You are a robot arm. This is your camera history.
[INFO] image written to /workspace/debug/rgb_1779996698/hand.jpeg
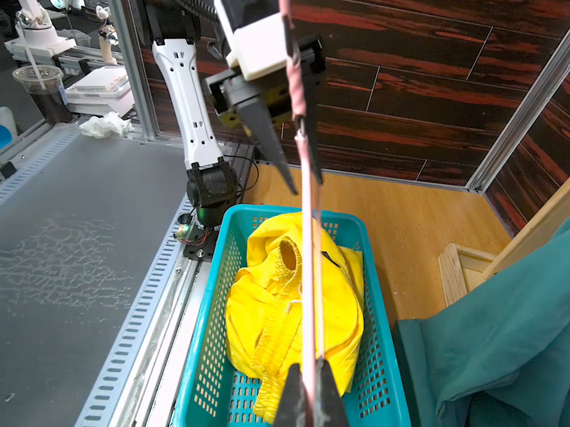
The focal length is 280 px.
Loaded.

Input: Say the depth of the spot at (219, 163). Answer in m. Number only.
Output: 0.528
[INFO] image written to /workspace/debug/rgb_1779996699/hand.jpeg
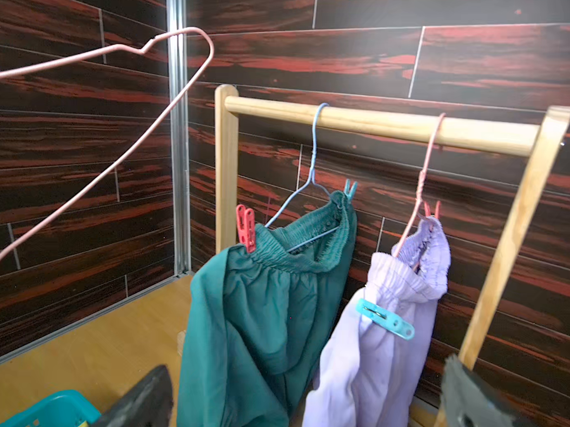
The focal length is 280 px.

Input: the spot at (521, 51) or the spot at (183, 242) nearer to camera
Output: spot at (521, 51)
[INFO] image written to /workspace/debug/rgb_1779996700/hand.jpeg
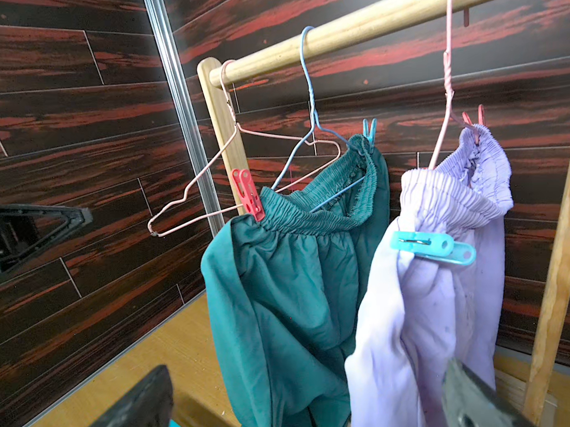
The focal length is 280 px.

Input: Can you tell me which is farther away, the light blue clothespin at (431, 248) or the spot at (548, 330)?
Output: spot at (548, 330)
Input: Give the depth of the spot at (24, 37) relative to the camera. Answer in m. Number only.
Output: 0.618
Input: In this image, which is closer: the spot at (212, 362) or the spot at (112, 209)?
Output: spot at (212, 362)
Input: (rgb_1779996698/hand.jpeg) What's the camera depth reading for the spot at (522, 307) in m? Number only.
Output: 0.214
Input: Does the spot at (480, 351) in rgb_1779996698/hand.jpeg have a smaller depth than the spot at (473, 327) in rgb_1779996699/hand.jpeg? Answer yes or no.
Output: yes
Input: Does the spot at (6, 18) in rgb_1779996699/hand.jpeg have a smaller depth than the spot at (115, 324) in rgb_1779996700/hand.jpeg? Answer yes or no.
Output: yes
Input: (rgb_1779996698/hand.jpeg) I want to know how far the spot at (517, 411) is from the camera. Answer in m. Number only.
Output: 0.298
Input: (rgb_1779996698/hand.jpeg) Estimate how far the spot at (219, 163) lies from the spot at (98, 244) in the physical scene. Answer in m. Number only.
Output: 0.288
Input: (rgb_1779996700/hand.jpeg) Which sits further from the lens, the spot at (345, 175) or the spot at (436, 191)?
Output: spot at (345, 175)
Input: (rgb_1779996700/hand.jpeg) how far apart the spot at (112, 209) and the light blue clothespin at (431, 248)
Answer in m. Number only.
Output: 0.819
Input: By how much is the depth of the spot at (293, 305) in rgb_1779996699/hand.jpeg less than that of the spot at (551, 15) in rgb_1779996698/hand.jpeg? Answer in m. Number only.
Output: 0.125
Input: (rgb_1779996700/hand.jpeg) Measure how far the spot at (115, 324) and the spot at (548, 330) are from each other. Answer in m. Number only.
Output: 0.930
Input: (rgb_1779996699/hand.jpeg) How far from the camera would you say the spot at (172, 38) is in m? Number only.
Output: 0.825
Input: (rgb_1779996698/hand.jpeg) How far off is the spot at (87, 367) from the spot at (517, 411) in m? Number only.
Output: 0.567
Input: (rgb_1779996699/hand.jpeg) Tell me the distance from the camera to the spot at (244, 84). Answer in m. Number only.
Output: 0.740
